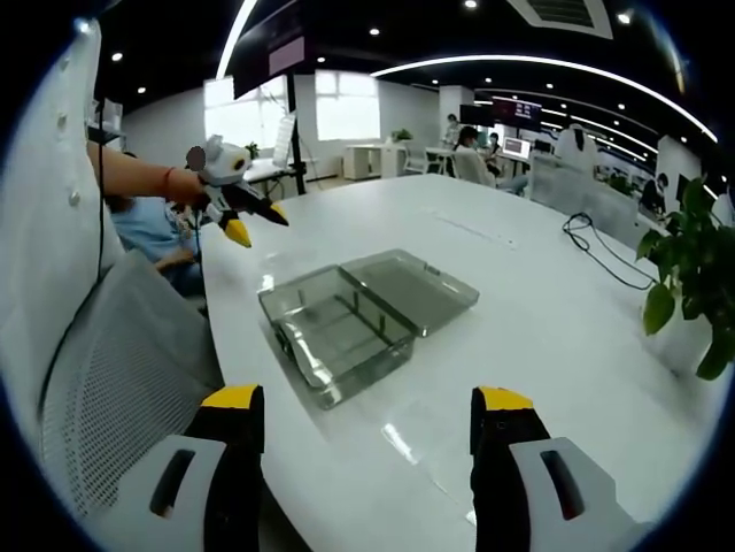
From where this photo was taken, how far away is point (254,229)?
About 60.5 cm from the camera.
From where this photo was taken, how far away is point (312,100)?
About 406.0 cm from the camera.
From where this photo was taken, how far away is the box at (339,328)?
About 29.5 cm from the camera.
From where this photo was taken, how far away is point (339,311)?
About 32.1 cm from the camera.
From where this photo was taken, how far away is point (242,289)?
About 37.0 cm from the camera.
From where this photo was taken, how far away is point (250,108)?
About 350.9 cm from the camera.
